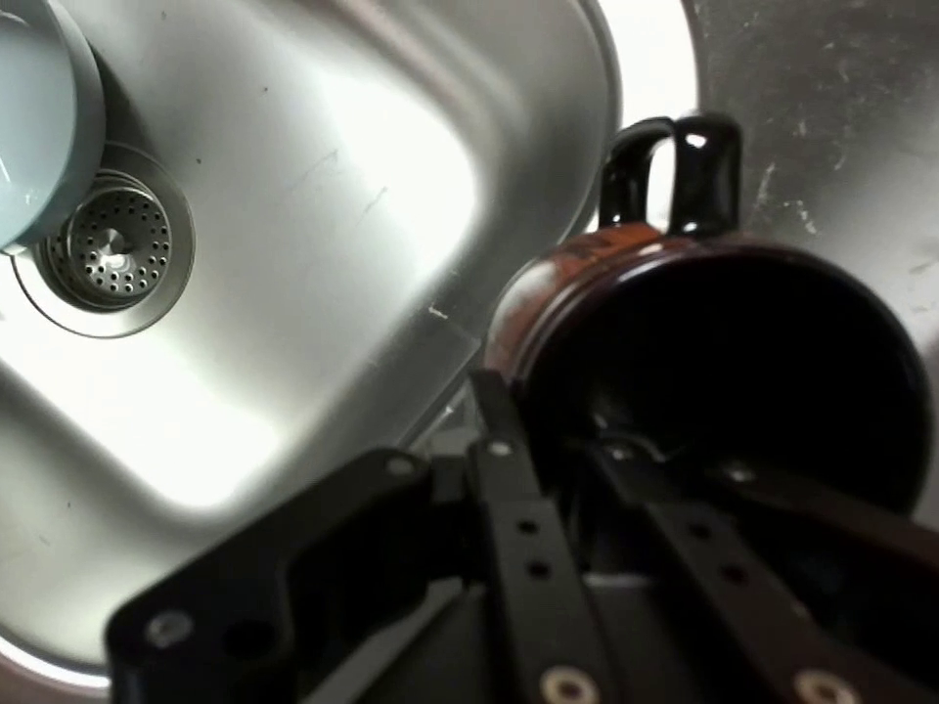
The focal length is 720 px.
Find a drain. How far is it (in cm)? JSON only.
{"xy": [105, 272], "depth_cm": 42.6}
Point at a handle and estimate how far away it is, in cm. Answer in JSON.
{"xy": [704, 135], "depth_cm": 16.1}
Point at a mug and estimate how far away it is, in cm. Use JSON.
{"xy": [687, 338], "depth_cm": 18.3}
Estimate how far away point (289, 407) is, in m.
0.42
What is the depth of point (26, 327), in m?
0.43
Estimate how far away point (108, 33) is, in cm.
41.1
